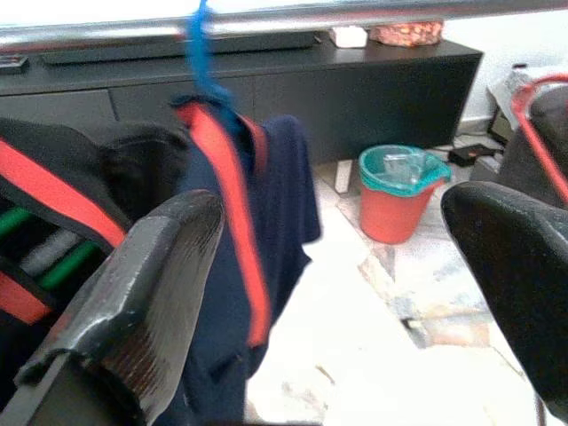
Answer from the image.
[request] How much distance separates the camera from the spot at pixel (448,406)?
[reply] Its depth is about 0.812 m.
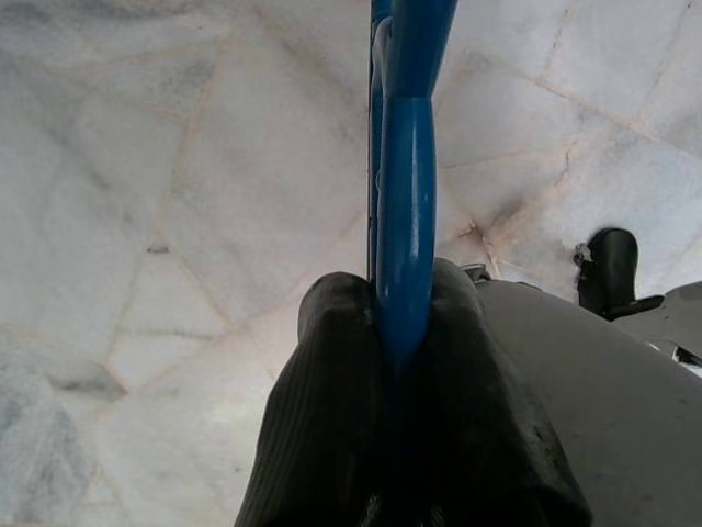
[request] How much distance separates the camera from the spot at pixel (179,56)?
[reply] Its depth is about 0.613 m.
